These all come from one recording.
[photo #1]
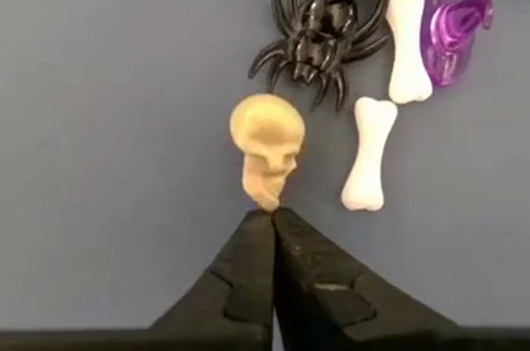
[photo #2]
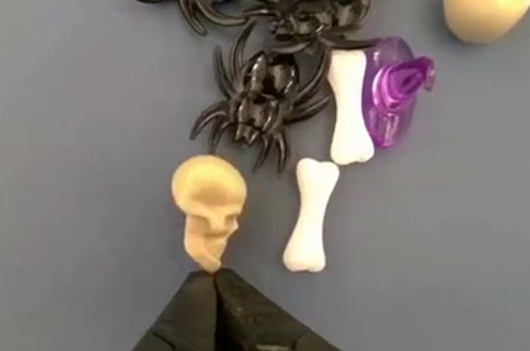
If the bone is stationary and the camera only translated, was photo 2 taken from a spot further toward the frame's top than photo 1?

Yes.

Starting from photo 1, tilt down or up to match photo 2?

Up.

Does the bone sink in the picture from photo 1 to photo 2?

Yes.

